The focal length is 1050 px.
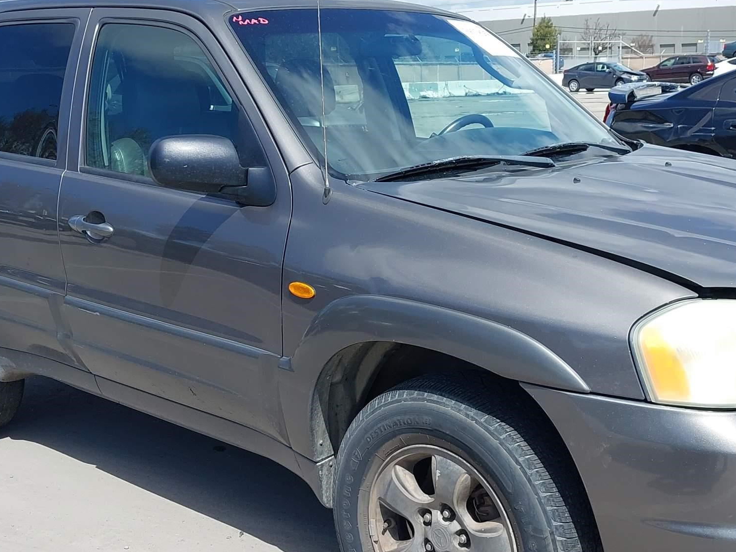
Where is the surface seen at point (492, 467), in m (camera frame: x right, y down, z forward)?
(0.31, 0.48, 2.61)

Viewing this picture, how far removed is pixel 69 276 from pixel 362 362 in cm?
138

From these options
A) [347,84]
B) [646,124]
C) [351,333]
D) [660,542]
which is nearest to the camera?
[660,542]

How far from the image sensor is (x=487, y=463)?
2.62 m

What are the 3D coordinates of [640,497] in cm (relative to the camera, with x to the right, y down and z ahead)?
(64, 52, 242)

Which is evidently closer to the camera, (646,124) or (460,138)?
(460,138)

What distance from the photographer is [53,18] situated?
13.9ft

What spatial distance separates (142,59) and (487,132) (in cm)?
126

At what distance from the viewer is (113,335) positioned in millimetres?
3796

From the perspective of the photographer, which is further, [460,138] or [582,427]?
[460,138]

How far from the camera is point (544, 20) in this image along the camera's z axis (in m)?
75.5

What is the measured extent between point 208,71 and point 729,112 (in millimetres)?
6060

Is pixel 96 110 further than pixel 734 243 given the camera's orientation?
Yes

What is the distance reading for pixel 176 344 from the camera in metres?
3.54

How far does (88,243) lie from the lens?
12.5 ft

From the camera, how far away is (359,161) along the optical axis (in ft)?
10.7

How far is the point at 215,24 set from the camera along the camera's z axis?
354 cm

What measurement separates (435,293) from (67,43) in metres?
2.12

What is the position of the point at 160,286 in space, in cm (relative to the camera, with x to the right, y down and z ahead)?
(-69, 4, 355)

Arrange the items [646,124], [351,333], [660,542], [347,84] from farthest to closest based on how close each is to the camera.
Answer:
[646,124] > [347,84] > [351,333] > [660,542]

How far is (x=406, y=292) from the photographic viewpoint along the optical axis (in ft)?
9.18

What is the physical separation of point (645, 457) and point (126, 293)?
200cm

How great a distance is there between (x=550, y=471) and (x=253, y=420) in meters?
1.15
